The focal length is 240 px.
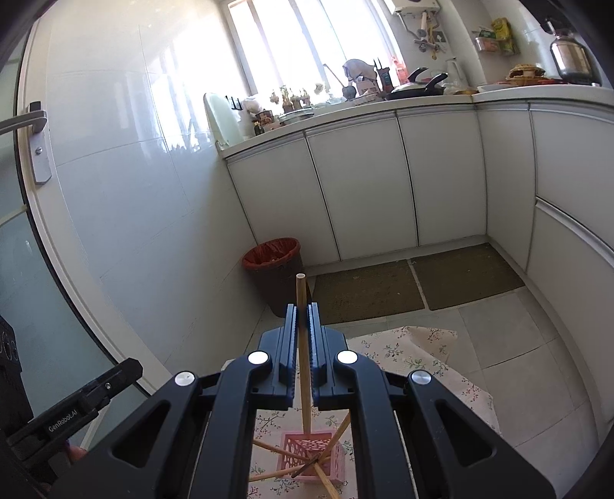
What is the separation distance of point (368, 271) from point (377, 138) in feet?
2.113

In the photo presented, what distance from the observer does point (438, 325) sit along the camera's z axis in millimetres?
734

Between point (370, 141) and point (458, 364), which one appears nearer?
point (458, 364)

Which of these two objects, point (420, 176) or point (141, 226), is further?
point (420, 176)

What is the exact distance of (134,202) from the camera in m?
0.535

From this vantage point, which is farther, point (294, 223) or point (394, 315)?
point (294, 223)

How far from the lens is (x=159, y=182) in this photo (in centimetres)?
63.0

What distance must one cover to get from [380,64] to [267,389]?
5.628 feet

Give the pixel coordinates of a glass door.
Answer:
[23, 238]

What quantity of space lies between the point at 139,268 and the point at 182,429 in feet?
2.080

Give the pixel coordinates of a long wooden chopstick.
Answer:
(303, 346)

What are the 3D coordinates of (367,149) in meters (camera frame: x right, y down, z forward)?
(0.267, -0.435, 0.897)

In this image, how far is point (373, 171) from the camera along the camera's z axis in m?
0.939

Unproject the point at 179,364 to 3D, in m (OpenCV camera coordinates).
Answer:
(-0.373, 0.332, 0.585)

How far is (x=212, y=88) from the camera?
3.111 ft

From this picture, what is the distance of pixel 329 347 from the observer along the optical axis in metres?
0.088

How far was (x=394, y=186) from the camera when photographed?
3.122ft

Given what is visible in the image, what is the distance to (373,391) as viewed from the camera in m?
0.061

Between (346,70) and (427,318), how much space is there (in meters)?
1.256
